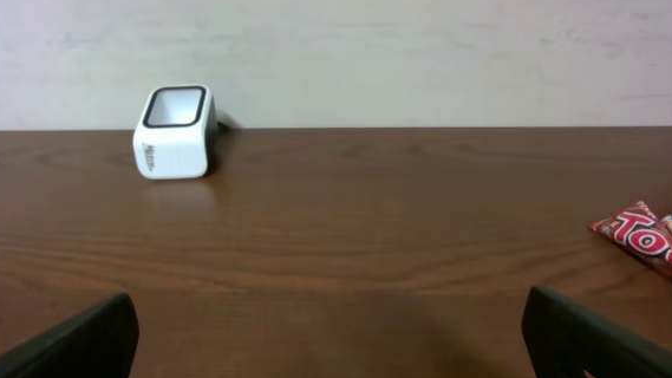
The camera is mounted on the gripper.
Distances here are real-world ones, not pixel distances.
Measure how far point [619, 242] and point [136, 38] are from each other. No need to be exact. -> 25 in
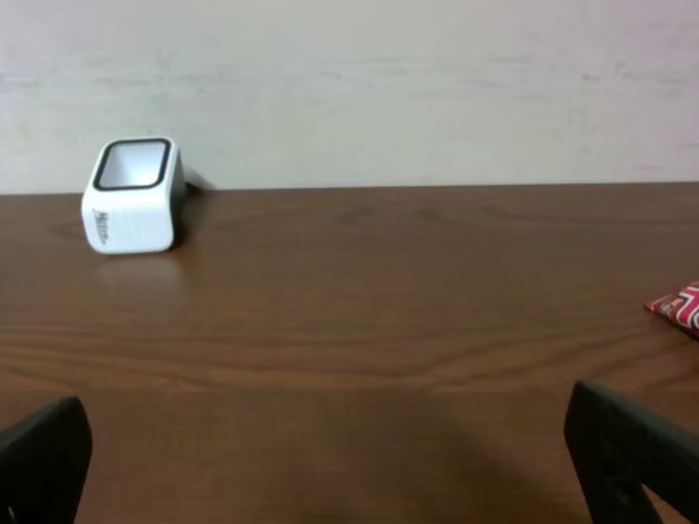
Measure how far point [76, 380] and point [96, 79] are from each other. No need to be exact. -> 15 in
